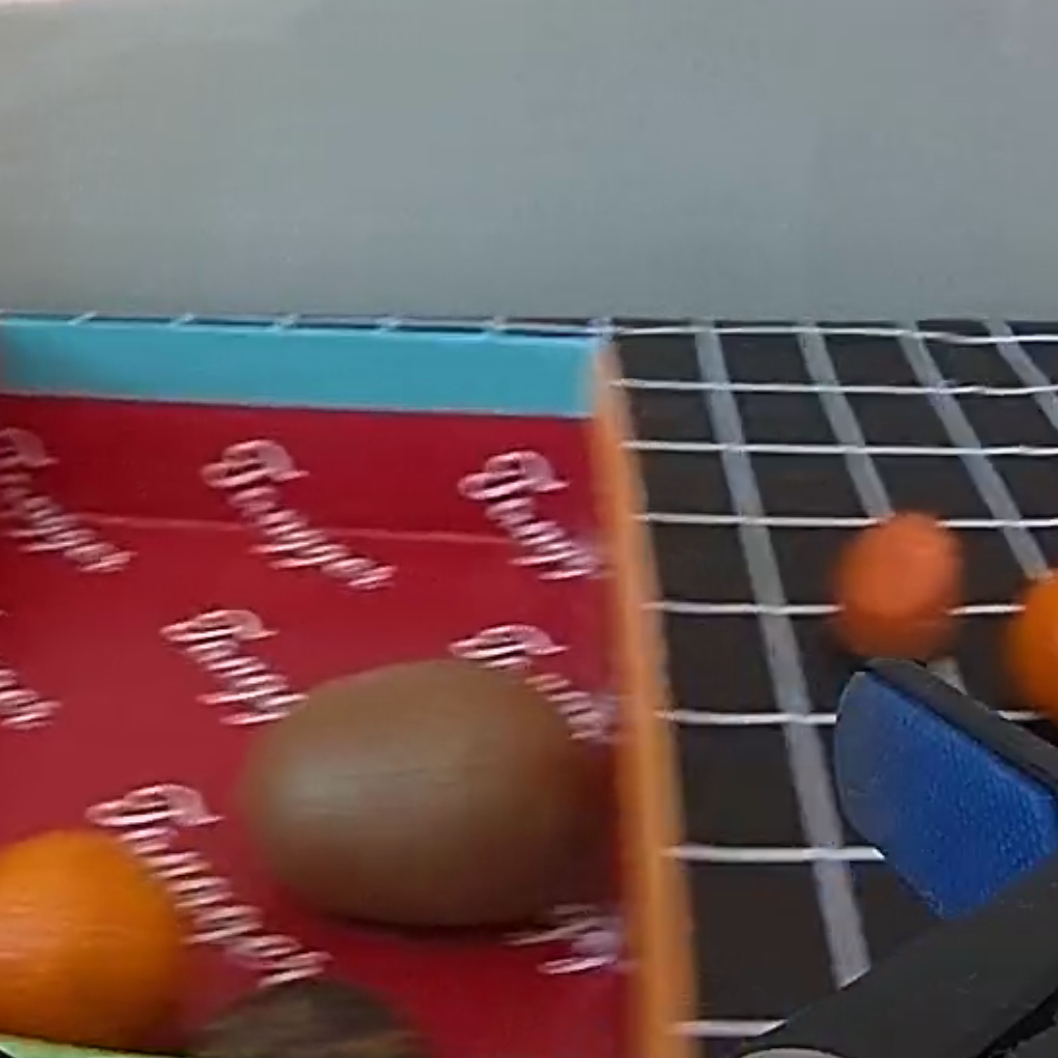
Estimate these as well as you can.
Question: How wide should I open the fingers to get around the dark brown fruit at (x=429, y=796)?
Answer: 6.2 centimeters

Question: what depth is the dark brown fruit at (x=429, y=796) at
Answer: 23.0 centimeters

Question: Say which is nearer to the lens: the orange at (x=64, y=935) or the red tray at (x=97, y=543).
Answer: The orange

